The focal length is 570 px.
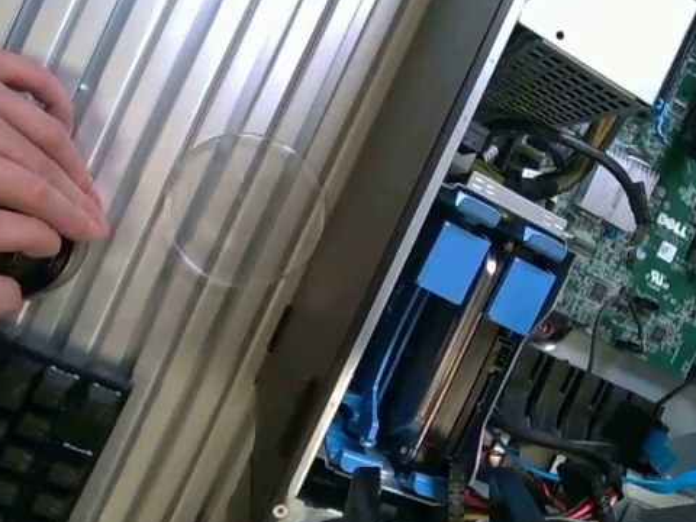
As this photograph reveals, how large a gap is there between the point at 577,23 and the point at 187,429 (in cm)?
31.3

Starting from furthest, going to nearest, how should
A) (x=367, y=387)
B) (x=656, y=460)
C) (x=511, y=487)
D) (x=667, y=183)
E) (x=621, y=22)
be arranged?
(x=667, y=183)
(x=367, y=387)
(x=621, y=22)
(x=656, y=460)
(x=511, y=487)

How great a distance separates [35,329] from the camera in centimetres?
34.7

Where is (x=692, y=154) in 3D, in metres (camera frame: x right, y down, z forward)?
(0.220, -0.068, 0.347)

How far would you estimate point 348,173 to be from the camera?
0.362m

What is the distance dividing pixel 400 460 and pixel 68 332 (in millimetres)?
226

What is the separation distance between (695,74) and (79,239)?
1.308ft

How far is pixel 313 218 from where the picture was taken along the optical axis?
1.189ft

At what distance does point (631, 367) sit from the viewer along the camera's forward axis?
1.310 ft

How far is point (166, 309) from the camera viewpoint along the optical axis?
1.169 feet

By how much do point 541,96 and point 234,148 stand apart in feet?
0.614

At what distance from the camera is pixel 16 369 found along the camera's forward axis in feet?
1.037

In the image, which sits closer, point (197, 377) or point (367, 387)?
point (367, 387)

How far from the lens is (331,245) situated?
30.7 cm

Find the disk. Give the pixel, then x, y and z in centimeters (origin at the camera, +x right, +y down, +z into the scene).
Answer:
[245,210], at (-6.2, -3.1, 35.7)

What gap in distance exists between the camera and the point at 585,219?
36.6cm

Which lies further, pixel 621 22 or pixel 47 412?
pixel 47 412

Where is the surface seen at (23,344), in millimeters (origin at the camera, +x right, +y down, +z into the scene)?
(-188, 49, 345)
